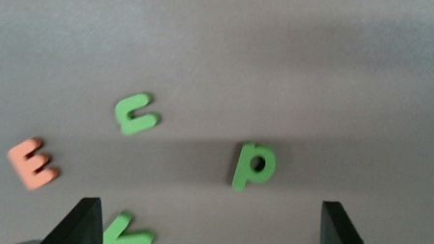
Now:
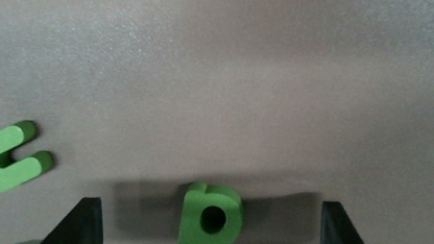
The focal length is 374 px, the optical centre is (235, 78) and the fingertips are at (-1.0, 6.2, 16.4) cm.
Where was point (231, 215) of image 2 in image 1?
[269, 162]
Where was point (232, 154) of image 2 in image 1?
[273, 126]
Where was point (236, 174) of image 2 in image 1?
[274, 138]
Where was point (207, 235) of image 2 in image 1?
[253, 174]
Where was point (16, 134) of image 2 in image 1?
[143, 99]
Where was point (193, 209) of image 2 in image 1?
[246, 157]
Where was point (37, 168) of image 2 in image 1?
[152, 122]
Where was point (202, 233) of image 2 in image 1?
[249, 172]
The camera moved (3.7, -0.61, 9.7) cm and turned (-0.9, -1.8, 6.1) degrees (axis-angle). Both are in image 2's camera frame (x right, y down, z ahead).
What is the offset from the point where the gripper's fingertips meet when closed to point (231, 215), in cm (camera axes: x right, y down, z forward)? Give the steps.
Match in image 1: (269, 162)
Lens distortion: small
Without the rotation = (269, 162) rotated by (0.9, 1.8, -6.1) degrees = (289, 151)
Parallax in y = 151 - 215 = -64 px
Pixels from centre = 151 - 78 = 73 px
Depth = (focal length * move down - pixels from centre * move ahead) / parallax = (374 * (-0.61) - 73 * 9.7) / (-64) = (-228.14 - 708.1) / (-64) = -936.24 / (-64) = 14.6 cm
Right of the camera = (x - centre x) * depth / focal length = (231 - 235) * 14.6 / 374 = -0.2 cm
Down from the camera = (y - centre y) * depth / focal length = (215 - 78) * 14.6 / 374 = 5.3 cm
From the fingertips = (right, down, depth) - fingertips = (-0.2, 5.3, 14.6) - (-1.0, 6.2, 16.4) = (0.8, -0.9, -1.8) cm
Would closing now pinch that exact spot? yes
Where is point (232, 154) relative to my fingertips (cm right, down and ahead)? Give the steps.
Match in image 1: (273, 126)
Lens distortion: small
Without the rotation = (273, 126) rotated by (0.9, 1.8, -6.1) degrees = (289, 115)
Parallax in x = 289 - 232 = 57 px
Pixels from centre = 289 - 235 = 54 px
Depth = (focal length * move right - pixels from centre * move ahead) / parallax = (374 * 3.7 - 54 * 9.7) / 57 = (1383.8 - 523.8) / 57 = 860 / 57 = 15.1 cm
Right of the camera = (x - centre x) * depth / focal length = (232 - 235) * 15.1 / 374 = -0.1 cm
Down from the camera = (y - centre y) * depth / focal length = (154 - 78) * 15.1 / 374 = 3.1 cm
From the fingertips = (right, down, depth) - fingertips = (-0.1, 3.1, 15.1) - (-1.0, 6.2, 16.4) = (0.9, -3.1, -1.3) cm
Would closing now pinch that exact spot? no
